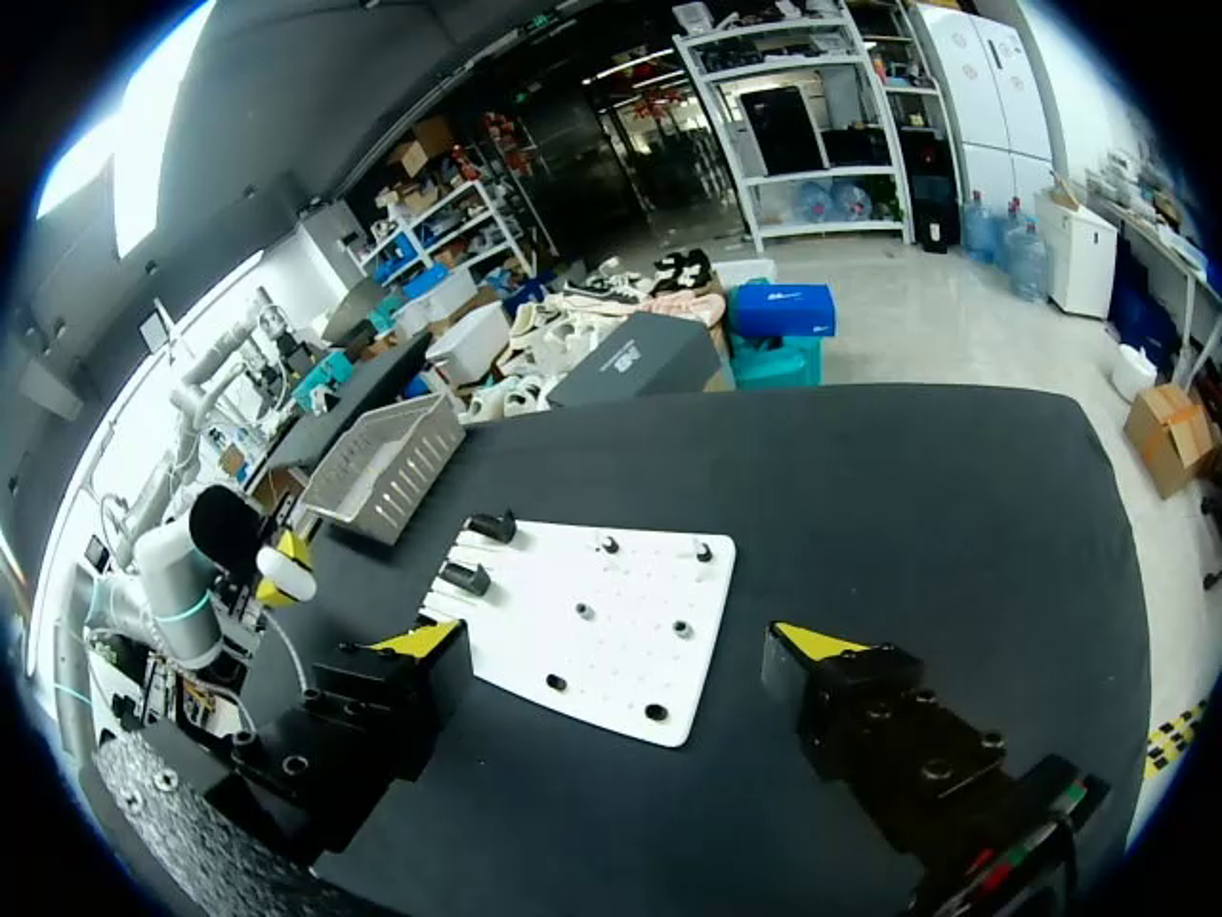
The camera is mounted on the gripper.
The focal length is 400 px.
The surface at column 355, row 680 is 0.22 m above the table.
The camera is 0.27 m above the table.
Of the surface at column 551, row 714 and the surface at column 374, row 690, the surface at column 551, row 714 is lower.
